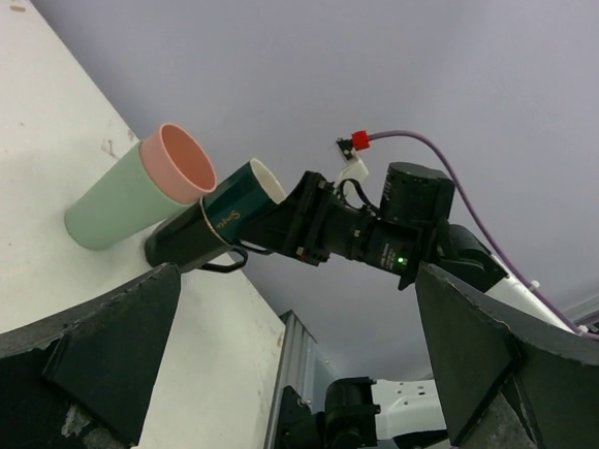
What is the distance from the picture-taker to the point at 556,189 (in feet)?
2.330

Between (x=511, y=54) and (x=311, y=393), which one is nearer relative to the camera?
(x=511, y=54)

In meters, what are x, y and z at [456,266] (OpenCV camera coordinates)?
(0.163, 0.044, 0.408)

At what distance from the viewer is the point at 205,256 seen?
54.0 cm

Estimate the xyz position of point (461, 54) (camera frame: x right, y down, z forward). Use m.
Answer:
(0.266, -0.281, 0.648)

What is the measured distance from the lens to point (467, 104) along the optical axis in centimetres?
67.6

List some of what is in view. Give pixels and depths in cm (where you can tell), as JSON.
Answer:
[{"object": "salmon-pink tumbler", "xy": [179, 163]}, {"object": "black mug", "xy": [184, 246], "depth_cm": 53.0}, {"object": "dark teal tumbler", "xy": [240, 198], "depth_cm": 49.3}, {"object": "mint-green tumbler", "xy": [112, 213], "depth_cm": 44.0}]

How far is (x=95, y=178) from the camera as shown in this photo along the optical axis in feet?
1.791

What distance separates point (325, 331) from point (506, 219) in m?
0.435

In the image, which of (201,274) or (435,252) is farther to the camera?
(201,274)

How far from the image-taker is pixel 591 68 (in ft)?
2.077

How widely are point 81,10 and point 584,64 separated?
84.3 centimetres

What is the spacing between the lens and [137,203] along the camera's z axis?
0.430m

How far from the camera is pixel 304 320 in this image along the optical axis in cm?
87.3

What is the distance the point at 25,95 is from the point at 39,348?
55.2cm

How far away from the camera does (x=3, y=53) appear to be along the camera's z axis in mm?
520

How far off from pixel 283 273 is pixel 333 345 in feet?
0.673

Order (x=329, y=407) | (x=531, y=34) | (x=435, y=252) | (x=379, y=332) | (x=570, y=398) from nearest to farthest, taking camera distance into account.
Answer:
1. (x=570, y=398)
2. (x=435, y=252)
3. (x=329, y=407)
4. (x=531, y=34)
5. (x=379, y=332)
